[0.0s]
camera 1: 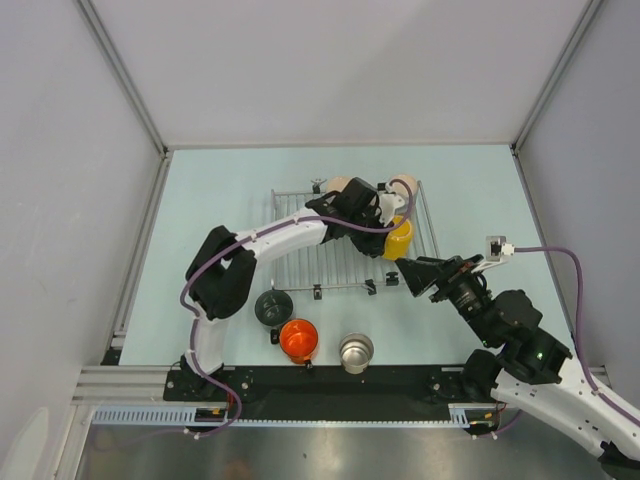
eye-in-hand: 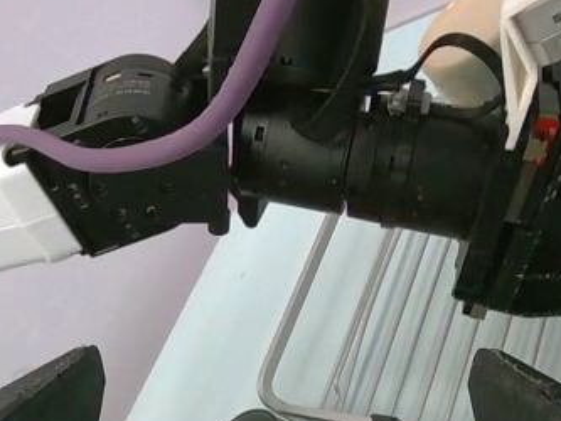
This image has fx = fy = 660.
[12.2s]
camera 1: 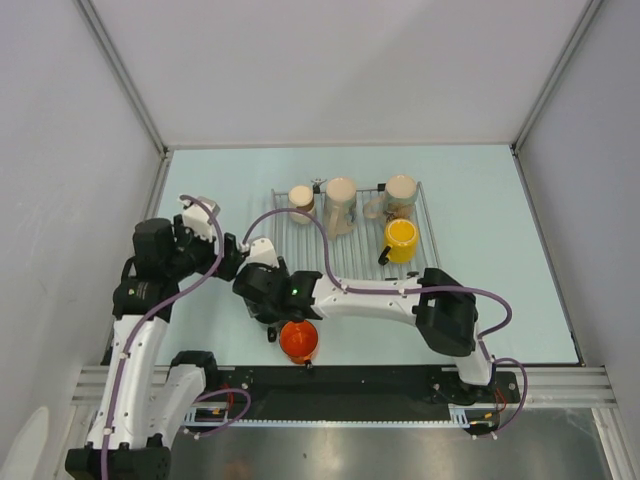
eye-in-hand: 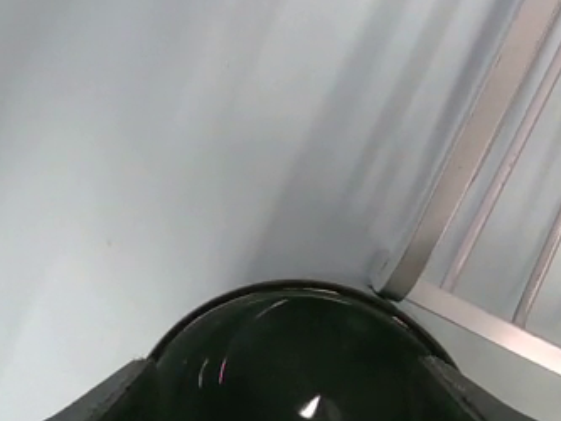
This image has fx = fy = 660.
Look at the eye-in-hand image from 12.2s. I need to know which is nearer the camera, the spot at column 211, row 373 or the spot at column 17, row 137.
The spot at column 211, row 373.
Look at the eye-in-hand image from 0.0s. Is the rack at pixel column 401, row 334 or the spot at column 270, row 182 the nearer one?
The spot at column 270, row 182.
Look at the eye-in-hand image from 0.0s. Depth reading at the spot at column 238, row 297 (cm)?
76.8cm.
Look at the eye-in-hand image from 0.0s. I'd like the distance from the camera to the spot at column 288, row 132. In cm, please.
27.4cm.
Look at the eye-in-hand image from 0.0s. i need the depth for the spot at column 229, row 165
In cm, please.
28.1cm.
